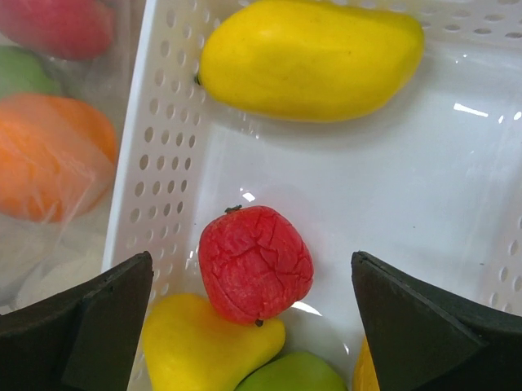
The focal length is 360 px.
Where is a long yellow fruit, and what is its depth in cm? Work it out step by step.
Position in the image: (309, 59)
Edges: (203, 47), (412, 74)
Apparent size = sqrt((412 - 203)**2 + (74 - 47)**2) = 211 px
Physical size ~ 11.2 cm
Depth = focal length * physical size / apparent size = 360 * 11.2 / 211 = 19.1 cm
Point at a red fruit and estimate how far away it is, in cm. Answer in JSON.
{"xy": [254, 262], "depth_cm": 18.4}
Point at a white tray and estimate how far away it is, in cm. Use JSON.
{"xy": [475, 179], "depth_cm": 20.5}
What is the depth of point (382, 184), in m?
0.220
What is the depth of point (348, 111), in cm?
18.9
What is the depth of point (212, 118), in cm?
24.4
